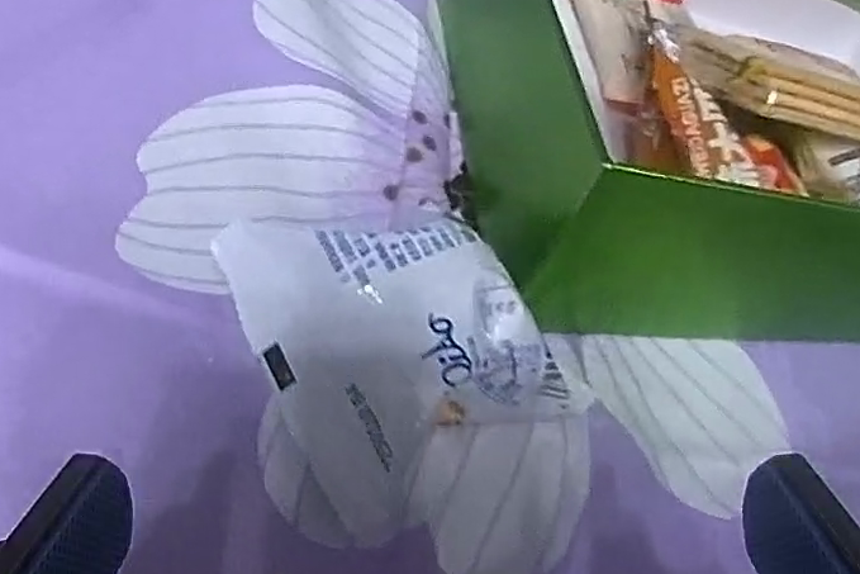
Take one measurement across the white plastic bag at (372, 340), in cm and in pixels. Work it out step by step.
Actual span ≈ 5.7 cm
Edge pixels: (280, 402), (496, 259)
Span in the image = √((496 − 280)² + (402 − 259)²) = 259 px
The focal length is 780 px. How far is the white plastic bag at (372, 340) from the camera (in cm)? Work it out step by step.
Distance from the camera = focal length × actual span ÷ span in the image = 780 × 5.7 ÷ 259 = 17.2 cm
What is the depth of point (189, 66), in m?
0.24
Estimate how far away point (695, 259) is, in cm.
20.3
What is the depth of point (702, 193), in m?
0.18
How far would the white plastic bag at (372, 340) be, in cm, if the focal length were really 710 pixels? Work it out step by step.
Distance from the camera = focal length × actual span ÷ span in the image = 710 × 5.7 ÷ 259 = 15.6 cm
